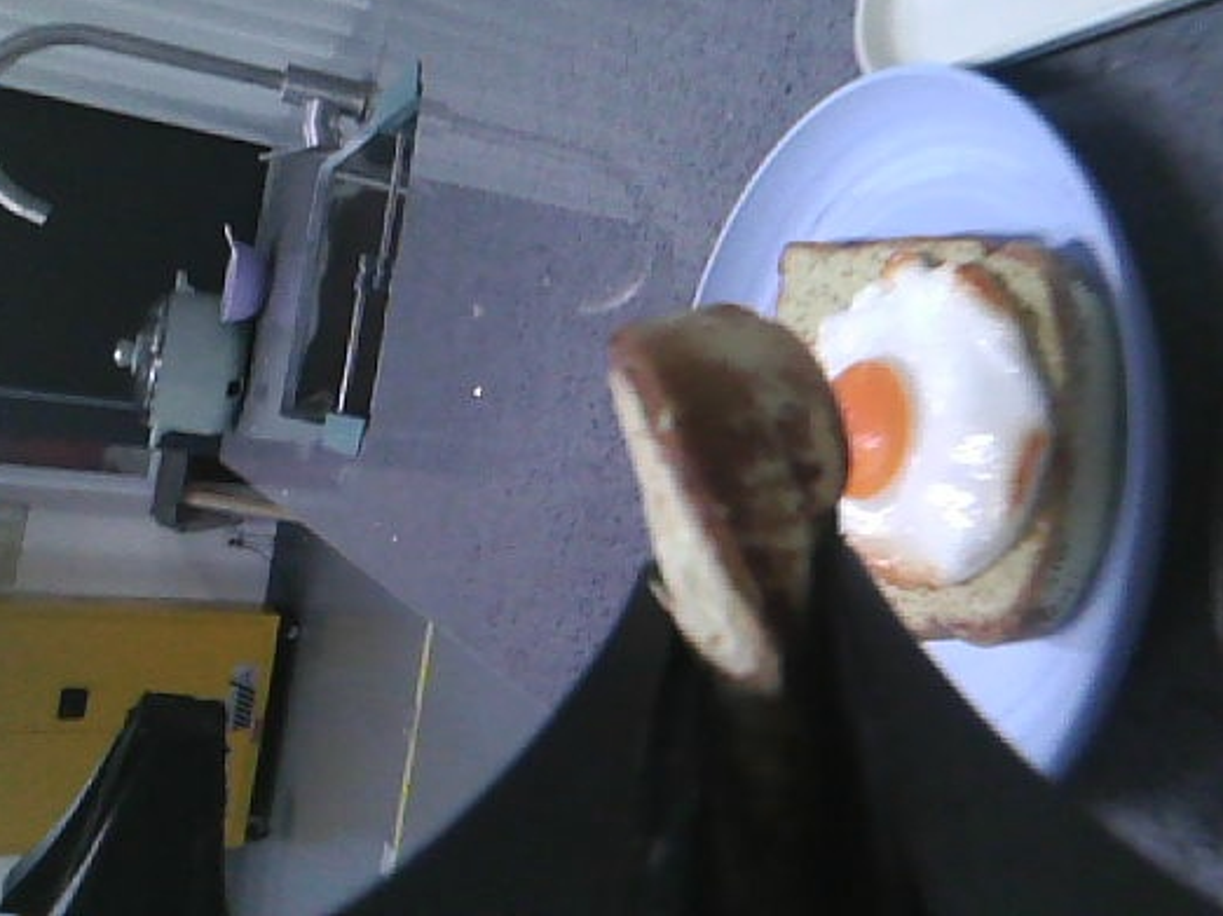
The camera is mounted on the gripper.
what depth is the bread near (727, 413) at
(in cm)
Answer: 9.6
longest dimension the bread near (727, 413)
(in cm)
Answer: 3.1
